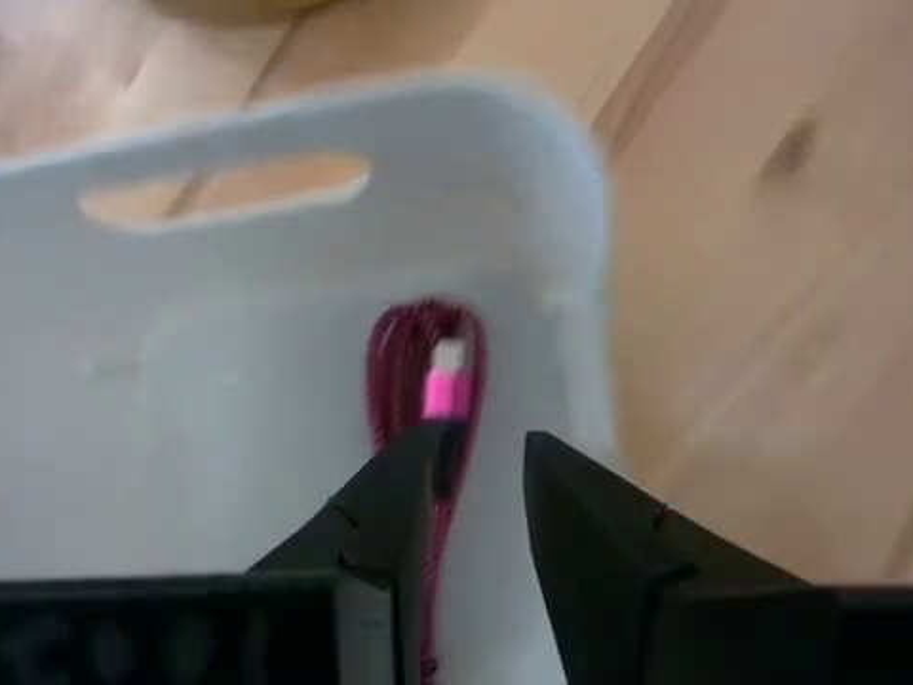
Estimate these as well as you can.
### fingertips to the white bin near (88, 411) under 0.3m? (Y/N)
Y

### fingertips to the pink connector near (447, 381) under 0.03m? (Y/N)
N

